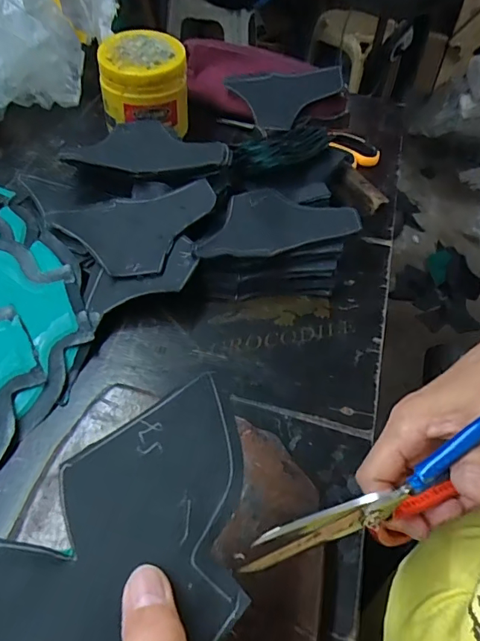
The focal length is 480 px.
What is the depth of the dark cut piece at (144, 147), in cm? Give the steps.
Edges: (59, 154), (229, 153)
True span ≈ 16.2 cm
Span in the image = sqrt((229 - 59)^2 + (154 - 153)^2) = 170 px
Depth = focal length * true span / span in the image = 480 * 16.2 / 170 = 45.7 cm
